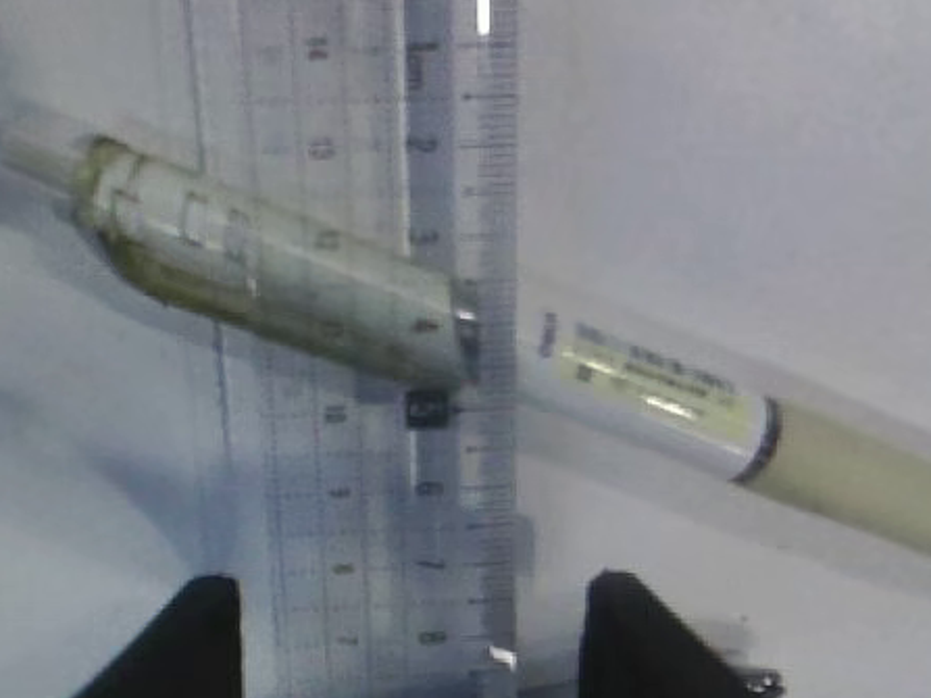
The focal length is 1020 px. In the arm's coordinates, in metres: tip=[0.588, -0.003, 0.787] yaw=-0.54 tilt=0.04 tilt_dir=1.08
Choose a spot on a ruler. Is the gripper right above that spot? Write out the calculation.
Ruler: at (355, 46)
Where the gripper would land: (413, 582)
Offset right in the image ≈ -0.007 m
Offset up in the image ≈ 0.067 m
Image right, in the arm's axes = (cos(yaw), sin(yaw)) = (cos(-0.54), sin(-0.54)) = (0.858, -0.514)
Image up, in the arm's axes = (-sin(yaw), cos(yaw)) = (0.514, 0.858)
Move = offset right × image right + offset up × image up = -0.007 × (0.858, -0.514) + 0.067 × (0.514, 0.858) = (0.028, 0.061) m
Goal = tip + move = (0.588, -0.003) + (0.028, 0.061) = (0.616, 0.058) m
Distance to move = √(0.028² + 0.061²) = 0.067 m
Lined up (within 0.02 m)? 0.067 ≥ 0.02, so no
